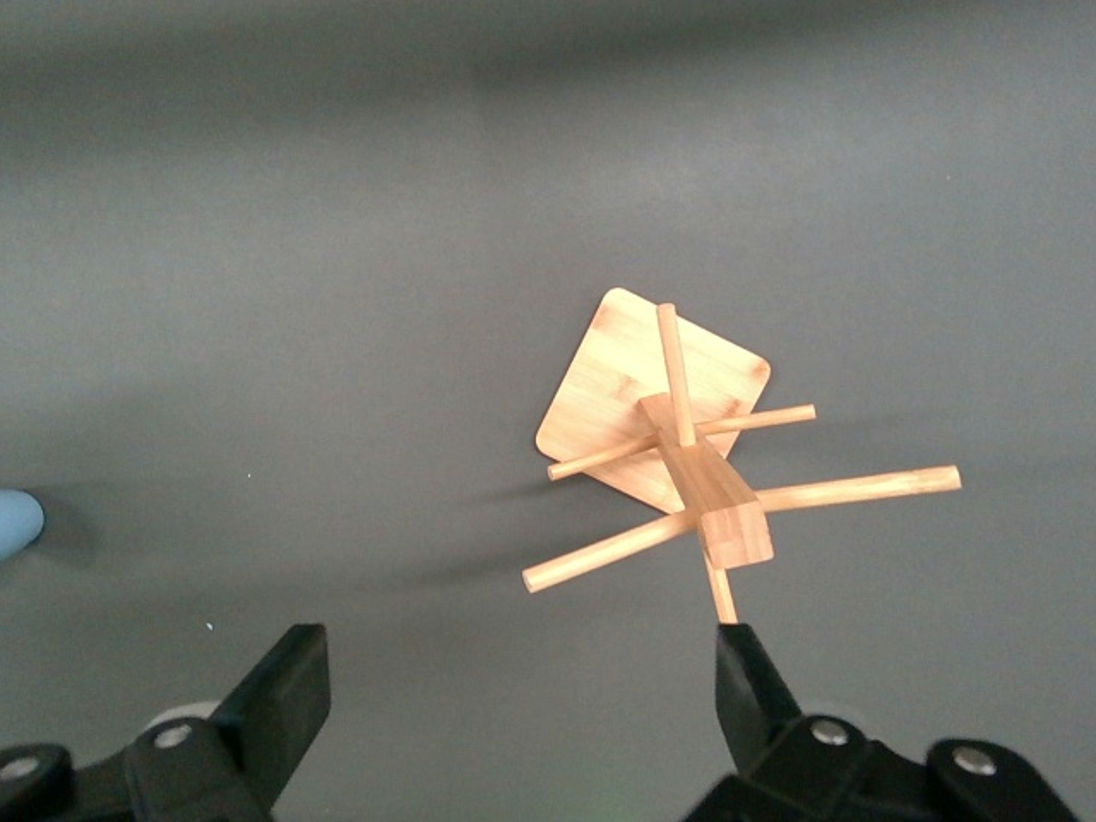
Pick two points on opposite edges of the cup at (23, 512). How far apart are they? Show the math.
True span: about 5.3 cm
Edge pixels: (23, 492), (23, 548)
Span in pixels = 548 - 492 = 56 px
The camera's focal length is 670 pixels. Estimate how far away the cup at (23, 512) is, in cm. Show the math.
Depth = focal length * true span / span in pixels = 670 * 5.3 / 56 = 63.4 cm
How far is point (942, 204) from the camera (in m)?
0.56
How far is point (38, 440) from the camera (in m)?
0.63
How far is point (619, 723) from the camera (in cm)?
64.3
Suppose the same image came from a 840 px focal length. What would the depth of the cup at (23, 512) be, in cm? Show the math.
Depth = focal length * true span / span in pixels = 840 * 5.3 / 56 = 79.5 cm
